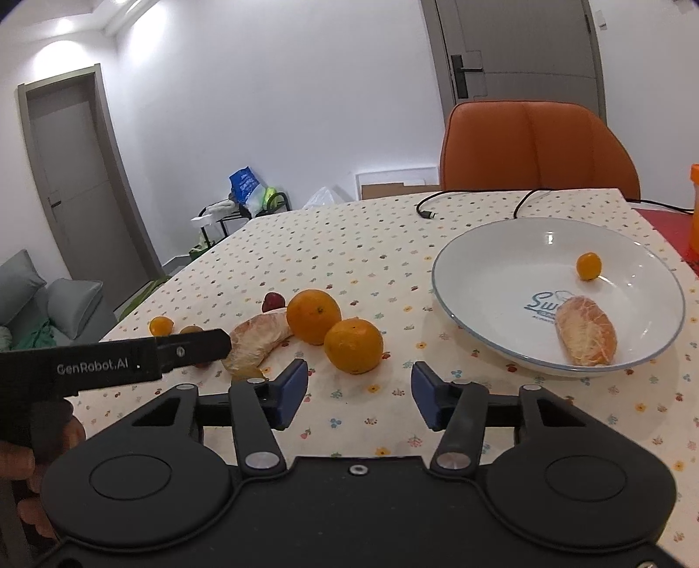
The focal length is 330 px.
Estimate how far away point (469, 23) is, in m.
1.130
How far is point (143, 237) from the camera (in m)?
2.303
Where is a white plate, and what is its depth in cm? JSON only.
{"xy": [503, 278], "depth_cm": 27.1}
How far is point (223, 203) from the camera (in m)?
1.945
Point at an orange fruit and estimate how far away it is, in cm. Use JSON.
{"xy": [353, 342], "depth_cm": 21.0}
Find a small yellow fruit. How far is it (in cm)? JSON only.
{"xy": [588, 265], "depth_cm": 23.2}
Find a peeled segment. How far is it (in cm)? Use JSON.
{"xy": [253, 340], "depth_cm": 25.7}
